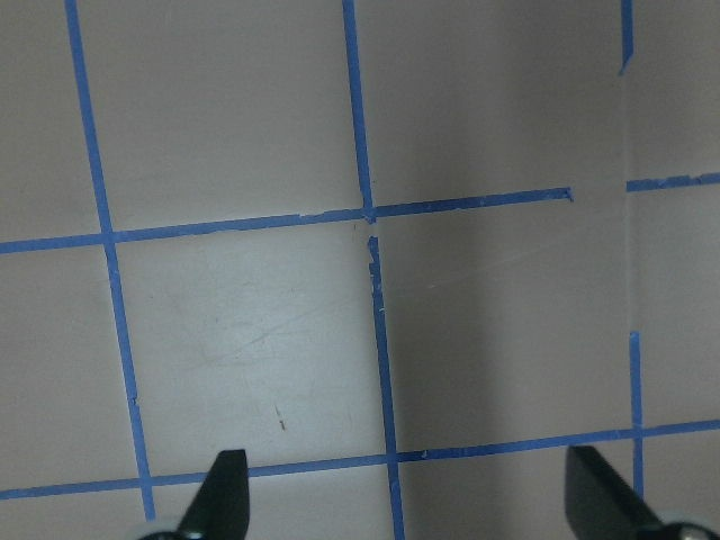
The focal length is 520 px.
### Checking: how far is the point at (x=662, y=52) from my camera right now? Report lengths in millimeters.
460 mm

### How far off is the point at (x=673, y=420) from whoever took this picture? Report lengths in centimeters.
50.5 cm

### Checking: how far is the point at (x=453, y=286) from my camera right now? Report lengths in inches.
19.1 in

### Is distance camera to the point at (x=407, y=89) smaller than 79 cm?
yes

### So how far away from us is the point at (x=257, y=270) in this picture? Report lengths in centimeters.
48.0 cm

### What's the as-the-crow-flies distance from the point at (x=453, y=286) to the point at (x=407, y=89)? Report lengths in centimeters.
18.2 cm

